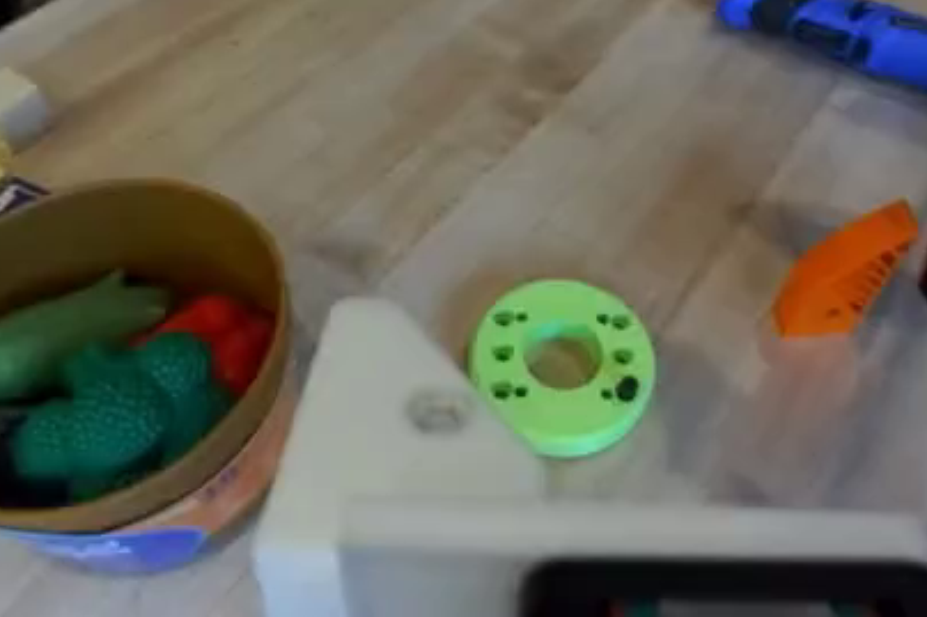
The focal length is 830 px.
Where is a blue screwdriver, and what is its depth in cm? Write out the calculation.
Location: (873, 33)
Edge pixels: (871, 76), (891, 6)
Span in the image = √((891 − 871)² + (76 − 6)²) = 73 px
True span ≈ 4.7 cm
Distance from the camera = focal length × true span ÷ span in the image = 830 × 4.7 ÷ 73 = 53.4 cm
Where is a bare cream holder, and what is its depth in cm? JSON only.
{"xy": [391, 457], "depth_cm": 10.1}
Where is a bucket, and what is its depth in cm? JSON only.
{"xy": [69, 363], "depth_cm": 30.9}
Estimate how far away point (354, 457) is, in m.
0.102
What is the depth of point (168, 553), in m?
0.327
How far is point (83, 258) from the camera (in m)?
0.362
